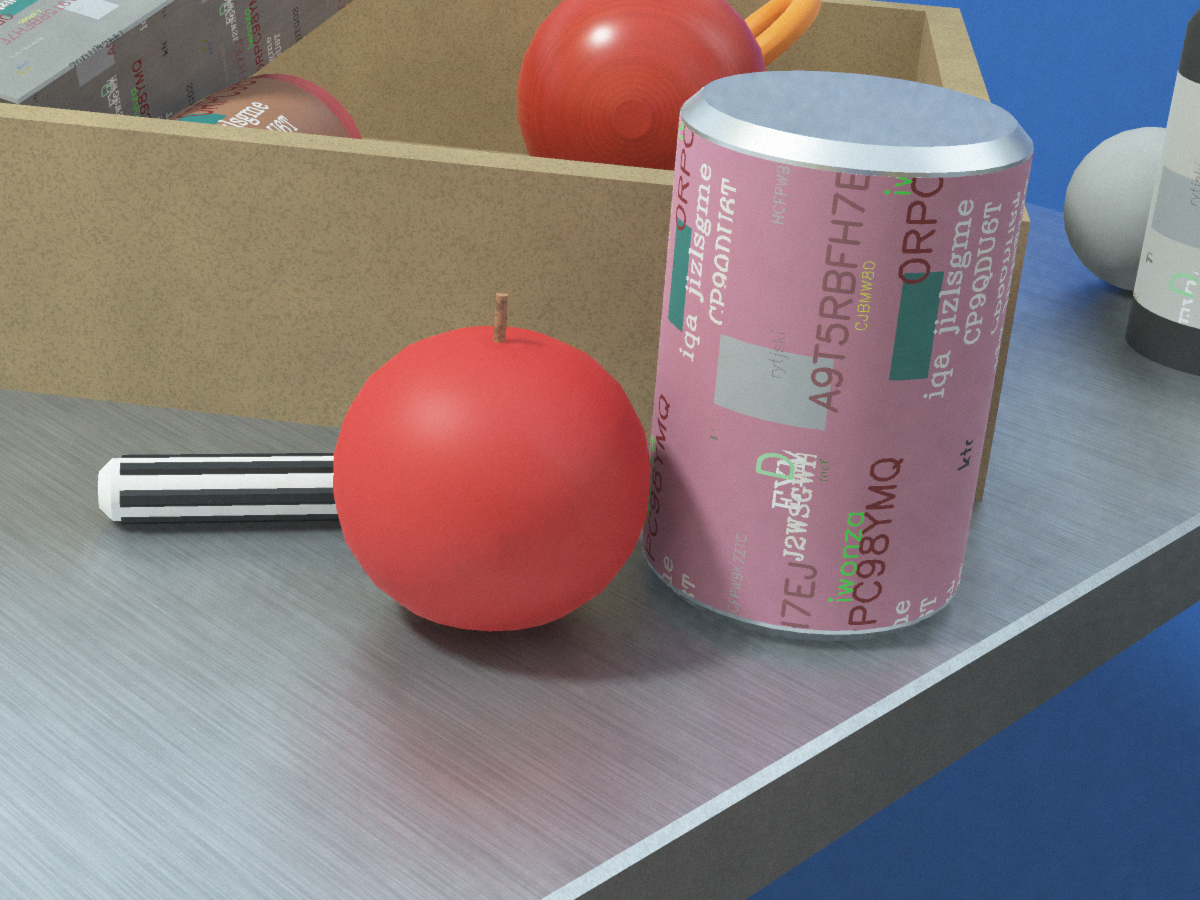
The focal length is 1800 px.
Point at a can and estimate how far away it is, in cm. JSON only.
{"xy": [829, 347], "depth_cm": 36.0}
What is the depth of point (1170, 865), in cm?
112.8
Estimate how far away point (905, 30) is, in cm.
69.9
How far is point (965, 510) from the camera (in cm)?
39.5
